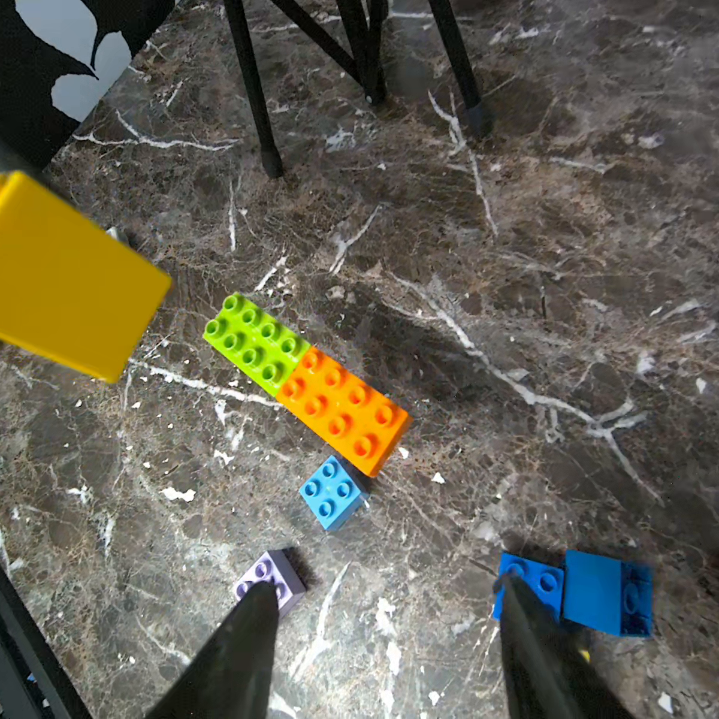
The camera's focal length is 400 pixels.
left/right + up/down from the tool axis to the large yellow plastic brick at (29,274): Left: 80 millimetres, up: 65 millimetres.
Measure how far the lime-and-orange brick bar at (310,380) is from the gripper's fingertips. 120 millimetres.
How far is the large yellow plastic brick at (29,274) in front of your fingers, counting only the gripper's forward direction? 27 millimetres.
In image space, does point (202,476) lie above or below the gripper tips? Above.
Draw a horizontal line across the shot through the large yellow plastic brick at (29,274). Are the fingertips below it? Yes.
